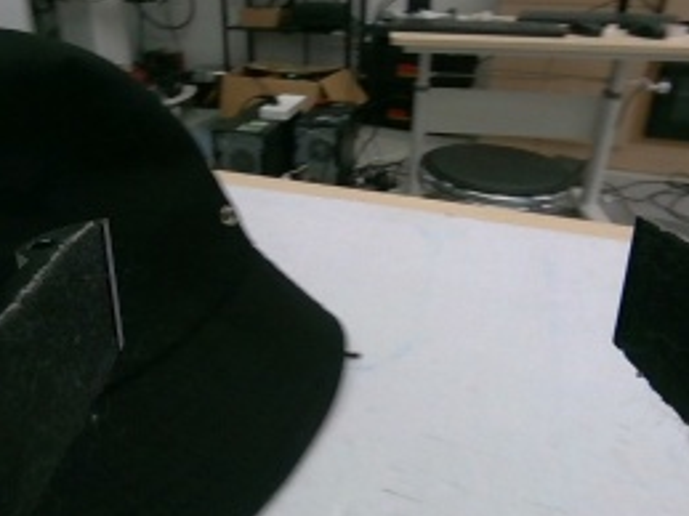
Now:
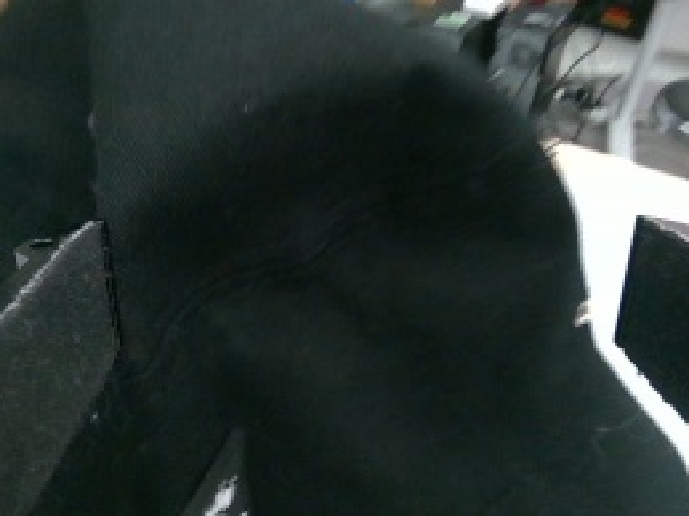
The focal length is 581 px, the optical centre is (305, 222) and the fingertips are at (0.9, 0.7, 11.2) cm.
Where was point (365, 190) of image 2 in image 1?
[58, 141]
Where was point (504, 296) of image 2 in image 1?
[164, 204]
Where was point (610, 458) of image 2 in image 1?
[266, 310]
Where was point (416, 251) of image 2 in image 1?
[102, 181]
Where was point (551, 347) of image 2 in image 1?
[209, 237]
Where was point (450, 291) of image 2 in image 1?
[128, 204]
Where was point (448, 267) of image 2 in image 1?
[124, 189]
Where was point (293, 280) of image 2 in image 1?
[20, 206]
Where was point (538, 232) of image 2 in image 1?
[175, 159]
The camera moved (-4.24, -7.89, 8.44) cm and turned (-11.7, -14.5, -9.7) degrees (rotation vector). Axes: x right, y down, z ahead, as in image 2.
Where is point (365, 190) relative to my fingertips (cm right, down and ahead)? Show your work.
Match in image 1: (58, 141)
Lens distortion: small
Corrected for the turn = (58, 141) rotated by (11.7, 14.5, 9.7) degrees = (235, -4)
Disparity in y = -4 - 190 = -194 px
Pixels from centre = -4 - 222 = -226 px
Depth = (focal length * move down - pixels from centre * move ahead) / disparity = (581 * (-7.89) - (-226) * 8.44) / (-194) = (-4584.09 - (-1907.44)) / (-194) = -2676.65 / (-194) = 13.8 cm
Right of the camera = (x - centre x) * depth / focal length = (365 - 305) * 13.8 / 581 = 1.4 cm
Down from the camera = (y - centre y) * depth / focal length = (190 - 222) * 13.8 / 581 = -0.8 cm
From the fingertips = (right, down, depth) - fingertips = (1.4, -0.8, 13.8) - (0.9, 0.7, 11.2) = (0.5, -1.5, 2.6) cm
Would closing now pinch that exact spot? no
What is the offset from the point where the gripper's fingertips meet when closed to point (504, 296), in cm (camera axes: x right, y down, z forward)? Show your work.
Match in image 1: (164, 204)
Lens distortion: small
Corrected for the turn = (164, 204) rotated by (11.7, 14.5, 9.7) degrees = (327, 74)
Disparity in y = 74 - 296 = -222 px
Pixels from centre = 74 - 222 = -148 px
Depth = (focal length * move down - pixels from centre * move ahead) / disparity = (581 * (-7.89) - (-148) * 8.44) / (-222) = (-4584.09 - (-1249.12)) / (-222) = -3334.97 / (-222) = 15.0 cm
Right of the camera = (x - centre x) * depth / focal length = (504 - 305) * 15.0 / 581 = 5.1 cm
Down from the camera = (y - centre y) * depth / focal length = (296 - 222) * 15.0 / 581 = 1.9 cm
From the fingertips = (right, down, depth) - fingertips = (5.1, 1.9, 15.0) - (0.9, 0.7, 11.2) = (4.2, 1.2, 3.8) cm
Would closing now pinch that exact spot? no
